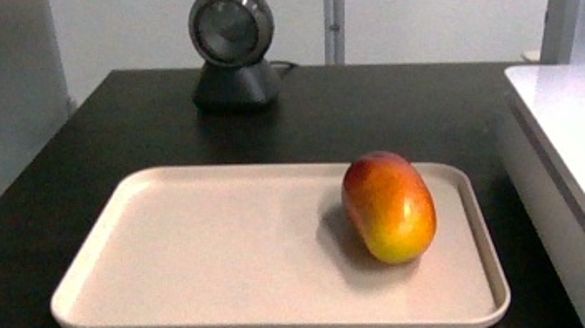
Which direction, left or right from the camera's perspective, does the round scanner travel if someone pushes it directly away from the mango?
Left.

If the camera fired its flash, would the round scanner catch less of that light than the mango?
Yes.

Suppose scene points in front of the lens get negative z values. Which object's z is the maximum of the two, the round scanner or the mango?
The mango.

Rotate the picture so its left edge becomes the top. Is the round scanner now above or below the mango?
Above.

